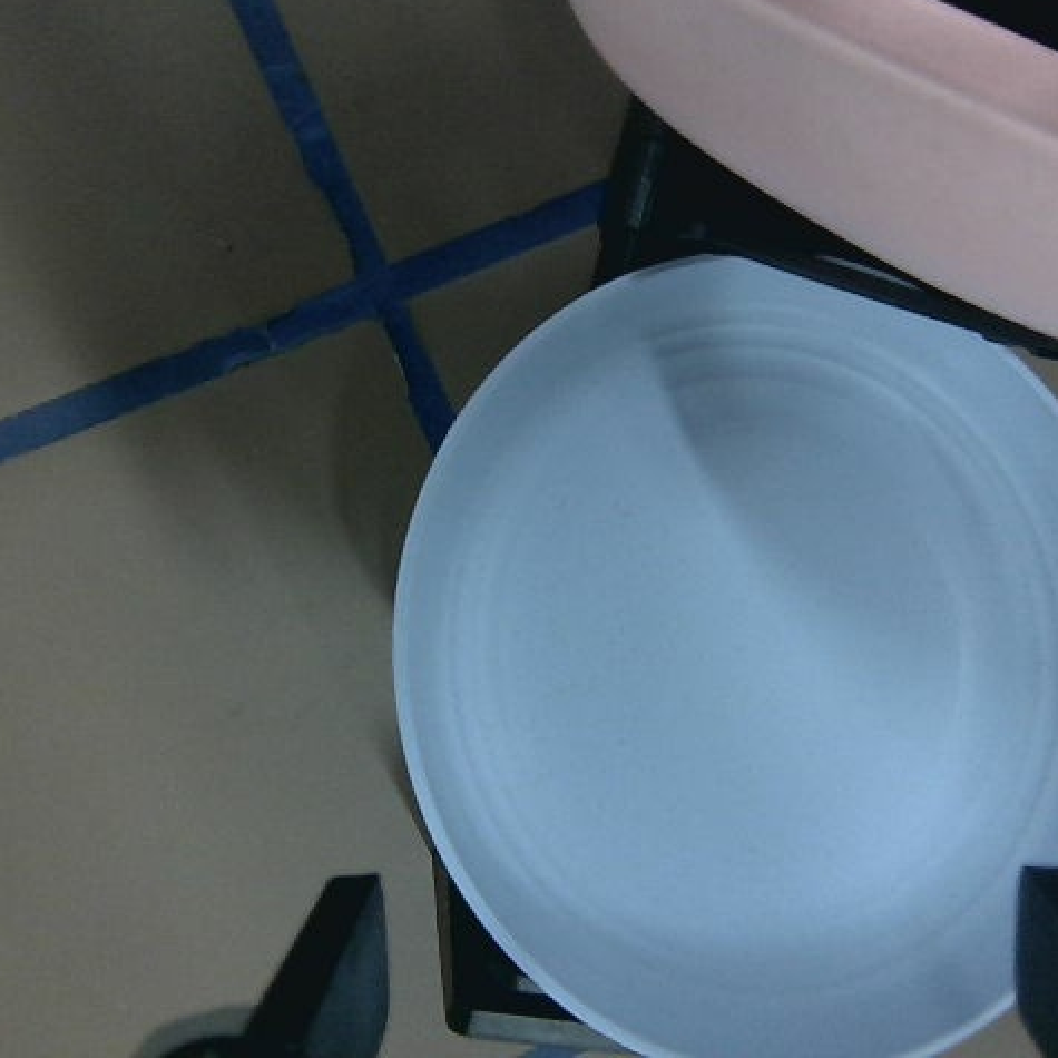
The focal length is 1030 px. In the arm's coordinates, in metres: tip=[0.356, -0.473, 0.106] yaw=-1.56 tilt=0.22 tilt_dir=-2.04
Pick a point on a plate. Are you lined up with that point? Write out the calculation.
Plate: pixel (771, 622)
Spot straight below the gripper: (582, 673)
Offset right in the picture ~ 0.051 m
Offset up in the picture ~ 0.010 m
Picture right, in the arm's axes = (cos(yaw), sin(yaw)) = (cos(-1.56), sin(-1.56)) = (0.011, -1.000)
Picture up, in the arm's axes = (-sin(yaw), cos(yaw)) = (1.000, 0.011)
Move = offset right * picture right + offset up * picture up = 0.051 * (0.011, -1.000) + 0.010 * (1.000, 0.011) = (0.011, -0.051) m
New position = tip + move = (0.356, -0.473) + (0.011, -0.051) = (0.367, -0.524) m
Distance to move = sqrt(0.011**2 + (-0.051)**2) = 0.052 m
Lined up (within 0.02 m)? 0.052 >= 0.02, so no
